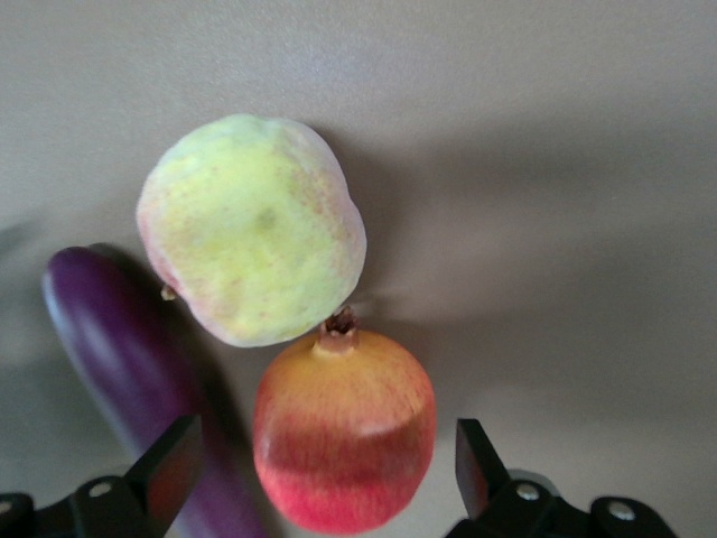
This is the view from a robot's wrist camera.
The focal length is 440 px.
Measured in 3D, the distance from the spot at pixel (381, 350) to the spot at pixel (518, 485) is 7.5 cm.
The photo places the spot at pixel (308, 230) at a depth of 13.2 cm.
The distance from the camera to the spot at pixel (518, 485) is 10.7 cm.
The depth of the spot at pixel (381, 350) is 17.1 cm.
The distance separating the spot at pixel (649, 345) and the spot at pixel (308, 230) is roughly 15.9 cm.
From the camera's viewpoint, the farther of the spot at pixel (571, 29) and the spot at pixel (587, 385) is the spot at pixel (587, 385).
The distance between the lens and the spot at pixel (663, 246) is 17.4 cm.
